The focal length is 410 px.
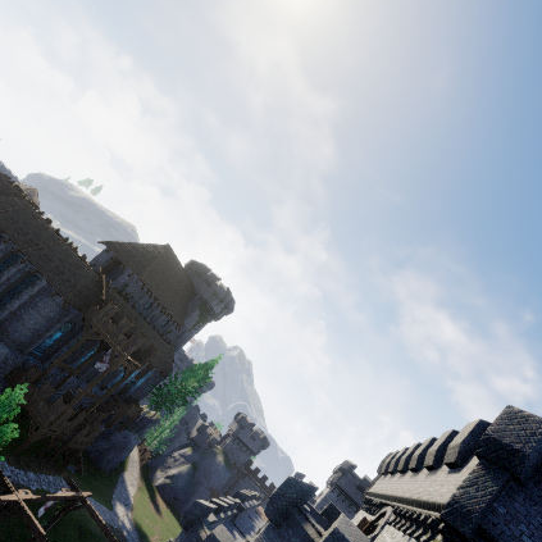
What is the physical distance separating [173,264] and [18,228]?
707 inches

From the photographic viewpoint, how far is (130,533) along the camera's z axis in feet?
138

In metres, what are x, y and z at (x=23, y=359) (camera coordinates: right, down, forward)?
(-21.24, 7.77, 34.80)

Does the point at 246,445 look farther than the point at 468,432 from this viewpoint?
Yes

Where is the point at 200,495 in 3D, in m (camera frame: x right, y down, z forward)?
(-11.37, 36.21, 61.93)

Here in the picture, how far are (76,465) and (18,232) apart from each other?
79.6ft

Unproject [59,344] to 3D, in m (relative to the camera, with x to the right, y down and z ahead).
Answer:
(-19.53, 6.95, 37.57)

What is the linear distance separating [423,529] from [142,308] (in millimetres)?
42106

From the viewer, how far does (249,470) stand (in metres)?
70.9

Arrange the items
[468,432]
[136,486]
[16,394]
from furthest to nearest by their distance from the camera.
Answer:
[136,486], [16,394], [468,432]

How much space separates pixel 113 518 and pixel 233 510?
15605mm

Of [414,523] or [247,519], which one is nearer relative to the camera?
[414,523]

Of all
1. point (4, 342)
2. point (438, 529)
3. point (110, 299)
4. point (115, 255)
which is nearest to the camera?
point (438, 529)

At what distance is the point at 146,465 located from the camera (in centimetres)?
6517

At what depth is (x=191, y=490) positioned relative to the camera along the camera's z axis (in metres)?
61.9

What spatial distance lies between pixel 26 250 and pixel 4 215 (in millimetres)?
5296

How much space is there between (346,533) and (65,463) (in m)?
33.4

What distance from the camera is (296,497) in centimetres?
1588

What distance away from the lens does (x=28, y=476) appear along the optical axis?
30280 millimetres

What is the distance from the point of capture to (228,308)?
6391 cm

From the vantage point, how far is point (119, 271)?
5044 centimetres

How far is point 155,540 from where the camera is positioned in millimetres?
45782

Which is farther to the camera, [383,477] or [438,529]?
[383,477]
